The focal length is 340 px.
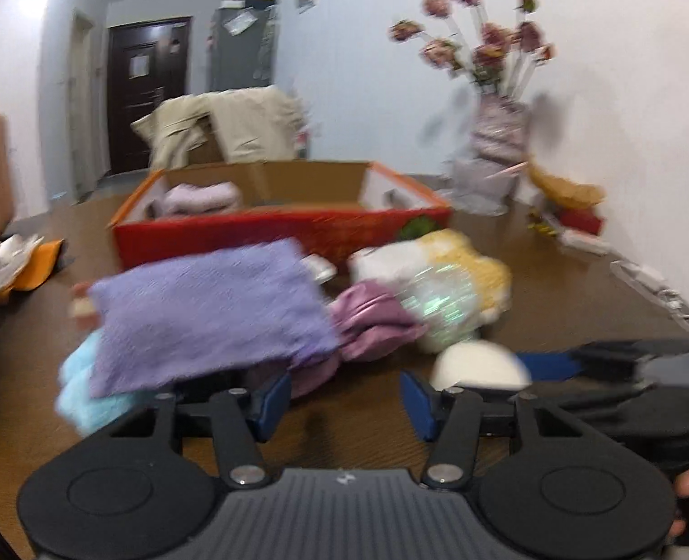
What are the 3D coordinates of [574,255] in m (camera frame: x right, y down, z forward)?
(0.382, -0.044, 0.468)

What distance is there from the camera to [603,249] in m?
0.489

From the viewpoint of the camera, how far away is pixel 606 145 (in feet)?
1.647

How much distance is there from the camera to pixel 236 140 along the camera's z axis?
103.2 cm

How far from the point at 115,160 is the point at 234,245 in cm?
473.0

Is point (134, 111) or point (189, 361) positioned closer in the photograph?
point (189, 361)

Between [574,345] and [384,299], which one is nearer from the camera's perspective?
[384,299]

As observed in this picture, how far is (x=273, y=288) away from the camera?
0.186 metres

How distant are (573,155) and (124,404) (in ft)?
2.754

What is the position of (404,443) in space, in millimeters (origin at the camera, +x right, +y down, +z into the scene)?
(34, 94, 175)

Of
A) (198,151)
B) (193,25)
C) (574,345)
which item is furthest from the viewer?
(193,25)

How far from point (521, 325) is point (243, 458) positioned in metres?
0.294

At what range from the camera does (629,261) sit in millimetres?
495

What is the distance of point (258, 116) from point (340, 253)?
3.075 ft

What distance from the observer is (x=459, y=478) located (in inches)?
2.19

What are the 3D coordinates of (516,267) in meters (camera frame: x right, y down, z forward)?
(0.221, -0.018, 0.396)

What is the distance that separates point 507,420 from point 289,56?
108.35 inches

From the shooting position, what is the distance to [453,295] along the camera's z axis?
224 mm

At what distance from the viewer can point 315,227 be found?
0.975 ft

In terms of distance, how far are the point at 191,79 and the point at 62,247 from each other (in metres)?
4.495

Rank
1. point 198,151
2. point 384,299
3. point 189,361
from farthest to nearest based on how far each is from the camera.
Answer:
point 198,151
point 384,299
point 189,361

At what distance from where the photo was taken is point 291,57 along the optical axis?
2.115 meters

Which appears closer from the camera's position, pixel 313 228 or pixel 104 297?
pixel 104 297
